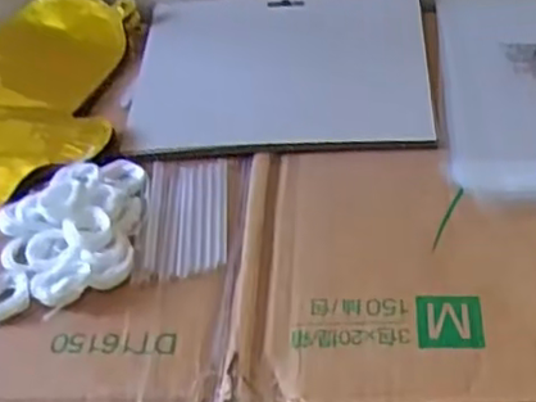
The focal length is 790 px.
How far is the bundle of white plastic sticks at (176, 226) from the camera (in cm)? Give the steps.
Endpoints: (181, 162), (181, 278)
Actual size ≈ 6.6 cm
Size in pixels = 278 − 162 = 116 px
Depth = focal length × actual size ÷ size in pixels = 790 × 6.6 ÷ 116 = 44.9 cm
